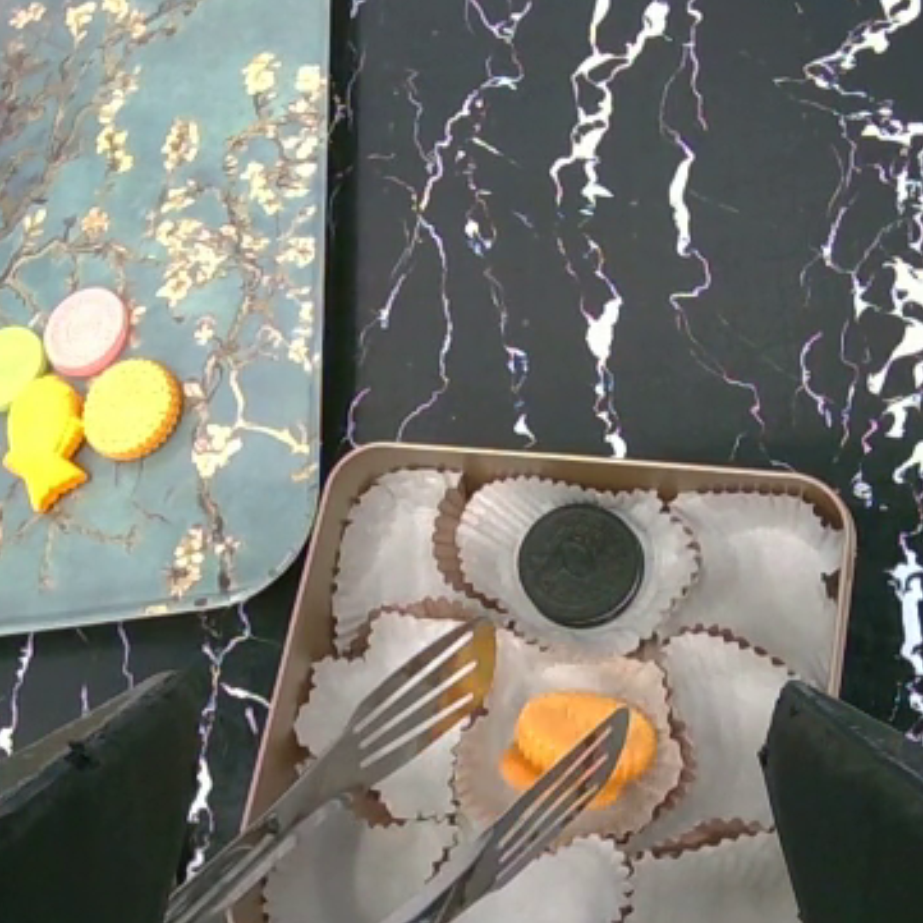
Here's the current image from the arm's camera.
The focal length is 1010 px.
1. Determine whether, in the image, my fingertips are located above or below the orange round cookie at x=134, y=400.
Below
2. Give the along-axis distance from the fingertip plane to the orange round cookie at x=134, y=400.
~271 millimeters
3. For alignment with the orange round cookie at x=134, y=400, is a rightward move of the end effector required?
No
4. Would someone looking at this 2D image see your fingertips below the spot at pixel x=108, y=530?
Yes
